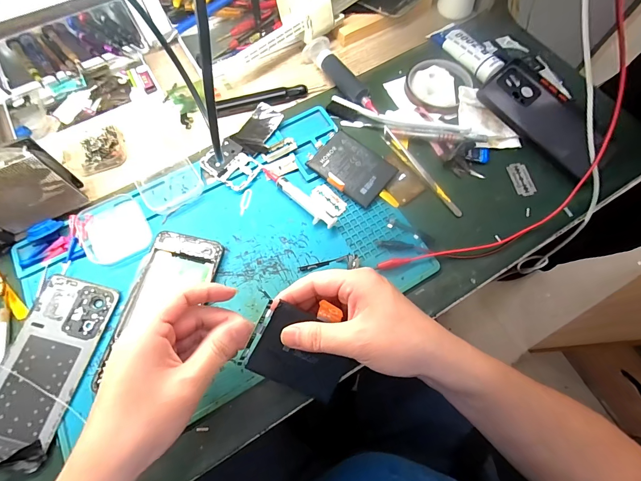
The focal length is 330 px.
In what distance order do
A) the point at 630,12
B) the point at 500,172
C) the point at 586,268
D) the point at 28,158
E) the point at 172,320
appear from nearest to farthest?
the point at 172,320 → the point at 28,158 → the point at 500,172 → the point at 630,12 → the point at 586,268

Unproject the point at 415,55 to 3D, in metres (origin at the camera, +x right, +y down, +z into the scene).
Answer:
(0.130, -0.254, 0.445)

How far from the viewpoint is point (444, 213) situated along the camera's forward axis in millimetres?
363

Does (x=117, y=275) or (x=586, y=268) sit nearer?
(x=117, y=275)

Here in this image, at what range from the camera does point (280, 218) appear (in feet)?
1.180

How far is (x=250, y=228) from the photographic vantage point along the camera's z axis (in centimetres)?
35.5

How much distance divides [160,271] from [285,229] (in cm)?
13.4

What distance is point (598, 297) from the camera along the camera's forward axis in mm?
1020

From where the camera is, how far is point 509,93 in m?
0.403

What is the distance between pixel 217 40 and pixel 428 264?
41.2cm

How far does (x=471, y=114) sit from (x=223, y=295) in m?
0.352

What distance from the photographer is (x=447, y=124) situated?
40.0 centimetres

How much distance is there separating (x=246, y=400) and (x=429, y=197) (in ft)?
0.928

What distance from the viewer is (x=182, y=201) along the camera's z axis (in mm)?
363

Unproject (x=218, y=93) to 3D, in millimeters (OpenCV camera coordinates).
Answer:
(-134, -193, 427)

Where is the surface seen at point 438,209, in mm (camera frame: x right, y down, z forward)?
(132, -35, 365)

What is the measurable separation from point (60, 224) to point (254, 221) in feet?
0.669

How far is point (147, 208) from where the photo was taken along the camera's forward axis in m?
0.353

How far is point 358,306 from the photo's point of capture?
249 millimetres

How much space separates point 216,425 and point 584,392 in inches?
47.47

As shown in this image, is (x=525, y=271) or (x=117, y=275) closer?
(x=117, y=275)

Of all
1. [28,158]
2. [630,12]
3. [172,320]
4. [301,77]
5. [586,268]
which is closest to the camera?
[172,320]
